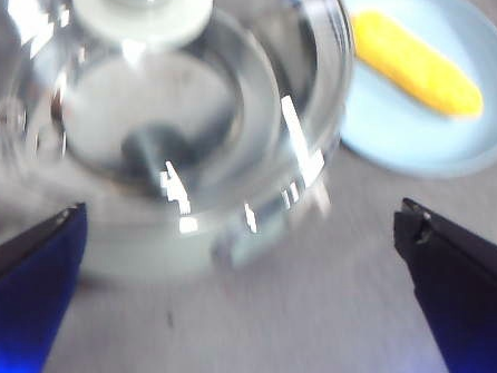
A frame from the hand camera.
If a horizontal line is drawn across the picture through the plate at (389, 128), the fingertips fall below it.
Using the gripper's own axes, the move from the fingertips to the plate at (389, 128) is 0.12 meters right, 0.09 meters down and 0.29 meters forward.
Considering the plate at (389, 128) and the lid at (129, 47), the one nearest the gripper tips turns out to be the lid.
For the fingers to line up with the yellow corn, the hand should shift 0.12 meters right.
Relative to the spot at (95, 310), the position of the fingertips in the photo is higher.
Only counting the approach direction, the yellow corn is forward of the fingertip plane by 0.31 meters.
